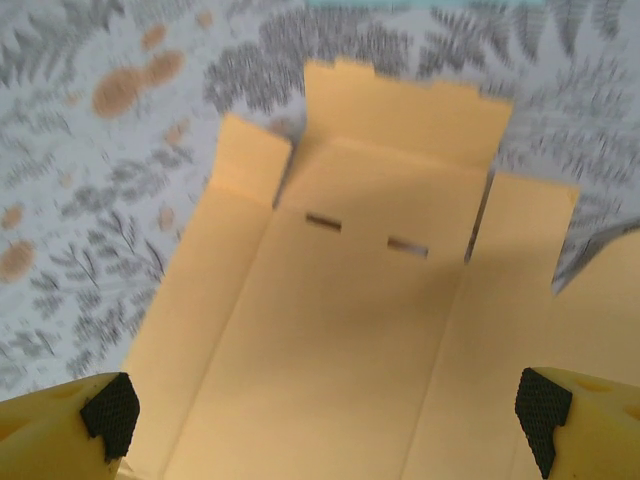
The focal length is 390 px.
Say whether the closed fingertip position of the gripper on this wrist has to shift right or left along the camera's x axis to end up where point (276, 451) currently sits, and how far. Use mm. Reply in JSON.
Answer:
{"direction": "left", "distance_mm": 23}

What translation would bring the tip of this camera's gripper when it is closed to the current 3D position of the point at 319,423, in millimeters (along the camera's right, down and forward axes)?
(-3, 50, 87)

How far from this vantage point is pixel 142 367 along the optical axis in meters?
0.195

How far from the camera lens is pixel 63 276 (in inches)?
9.91

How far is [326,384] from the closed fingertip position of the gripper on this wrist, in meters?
0.098

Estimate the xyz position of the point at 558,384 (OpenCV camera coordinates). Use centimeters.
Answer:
(4.8, 3.0, 7.9)

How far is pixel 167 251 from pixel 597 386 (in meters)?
0.219

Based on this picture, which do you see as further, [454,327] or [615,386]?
[454,327]

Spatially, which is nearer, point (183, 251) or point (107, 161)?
point (183, 251)

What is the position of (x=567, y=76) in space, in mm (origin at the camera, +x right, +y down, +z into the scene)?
(131, -87, 206)

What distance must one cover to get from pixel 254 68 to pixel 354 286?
0.559 feet

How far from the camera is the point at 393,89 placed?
0.607 ft

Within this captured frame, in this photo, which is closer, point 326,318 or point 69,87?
point 326,318

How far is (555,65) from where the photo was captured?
8.28 inches

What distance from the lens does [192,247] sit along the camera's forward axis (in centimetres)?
20.7

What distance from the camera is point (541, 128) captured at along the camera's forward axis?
0.200 metres

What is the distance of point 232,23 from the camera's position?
29.1cm

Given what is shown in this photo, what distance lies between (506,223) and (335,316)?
0.095 metres

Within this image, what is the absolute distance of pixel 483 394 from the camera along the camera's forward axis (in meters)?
0.167

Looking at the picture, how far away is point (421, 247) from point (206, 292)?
11.4 centimetres

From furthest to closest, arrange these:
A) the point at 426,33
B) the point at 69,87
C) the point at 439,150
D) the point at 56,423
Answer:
the point at 69,87 → the point at 426,33 → the point at 439,150 → the point at 56,423

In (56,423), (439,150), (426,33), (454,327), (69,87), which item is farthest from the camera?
(69,87)

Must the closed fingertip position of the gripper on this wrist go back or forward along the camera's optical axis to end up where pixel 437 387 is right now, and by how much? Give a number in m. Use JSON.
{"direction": "forward", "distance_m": 0.079}

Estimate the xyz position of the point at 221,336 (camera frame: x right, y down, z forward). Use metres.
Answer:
(-0.054, 0.051, 0.207)

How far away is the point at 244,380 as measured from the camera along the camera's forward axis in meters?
0.197

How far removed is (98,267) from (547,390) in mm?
252

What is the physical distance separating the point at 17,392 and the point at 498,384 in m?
0.268
